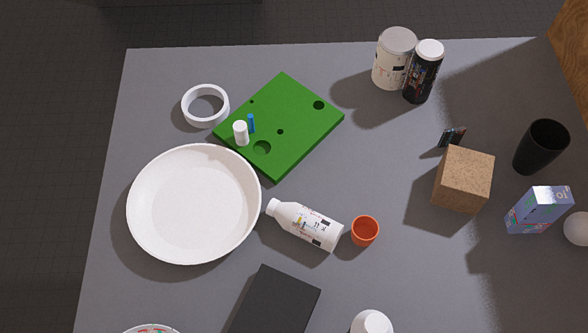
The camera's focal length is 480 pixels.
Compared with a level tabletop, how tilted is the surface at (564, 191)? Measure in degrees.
0
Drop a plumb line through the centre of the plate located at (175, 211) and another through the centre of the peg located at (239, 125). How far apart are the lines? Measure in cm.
15
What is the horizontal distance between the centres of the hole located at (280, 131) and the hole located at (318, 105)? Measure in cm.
10
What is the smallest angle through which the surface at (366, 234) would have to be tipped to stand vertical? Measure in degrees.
90
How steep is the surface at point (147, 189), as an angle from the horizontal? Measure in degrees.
31
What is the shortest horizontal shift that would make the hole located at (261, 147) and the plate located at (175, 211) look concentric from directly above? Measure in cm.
16
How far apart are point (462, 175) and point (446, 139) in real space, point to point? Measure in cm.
11
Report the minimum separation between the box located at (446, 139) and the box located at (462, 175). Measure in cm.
4
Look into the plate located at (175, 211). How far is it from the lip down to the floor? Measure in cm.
3
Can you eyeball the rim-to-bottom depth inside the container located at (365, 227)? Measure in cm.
3
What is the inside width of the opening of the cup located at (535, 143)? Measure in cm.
6
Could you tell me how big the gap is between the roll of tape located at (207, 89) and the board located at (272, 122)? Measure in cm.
1
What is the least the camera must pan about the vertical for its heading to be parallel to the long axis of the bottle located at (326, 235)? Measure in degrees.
61
